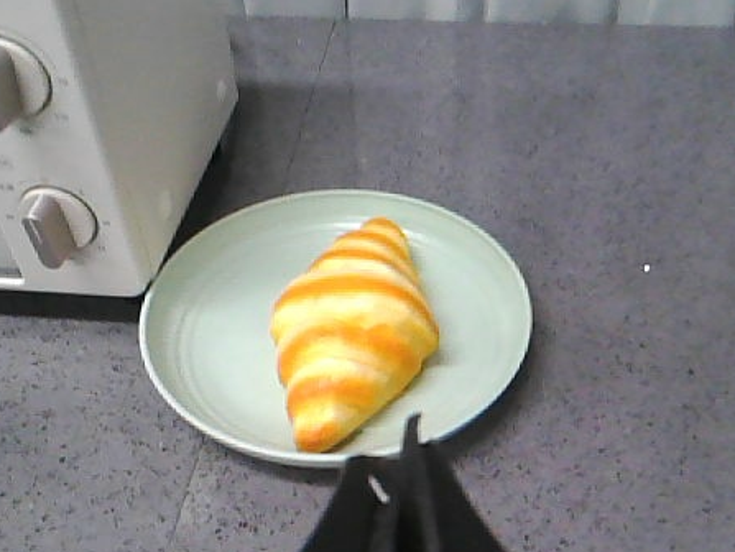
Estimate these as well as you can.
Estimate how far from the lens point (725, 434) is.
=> About 14.9 in.
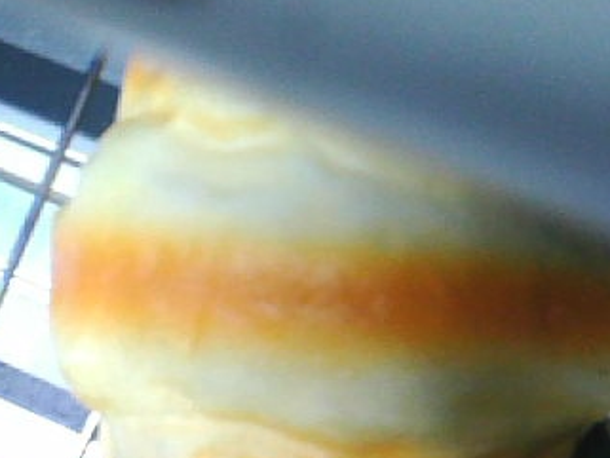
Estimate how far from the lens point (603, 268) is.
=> About 4.8 in.
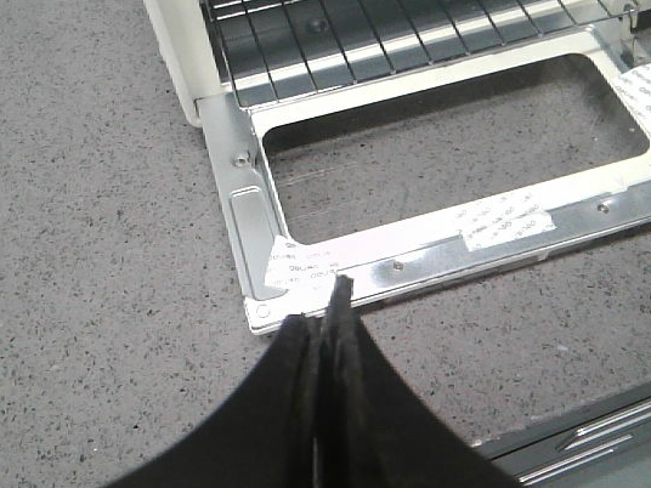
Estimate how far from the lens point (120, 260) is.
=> About 14.5 in.
